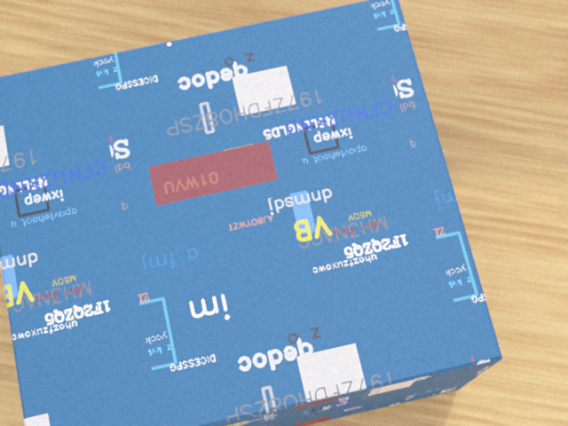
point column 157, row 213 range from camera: 28.2 centimetres
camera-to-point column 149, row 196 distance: 28.4 centimetres
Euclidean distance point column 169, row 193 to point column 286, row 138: 3.7 centimetres
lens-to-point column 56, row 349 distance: 27.2 centimetres
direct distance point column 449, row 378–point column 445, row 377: 0.6 centimetres
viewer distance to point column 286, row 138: 28.9 centimetres
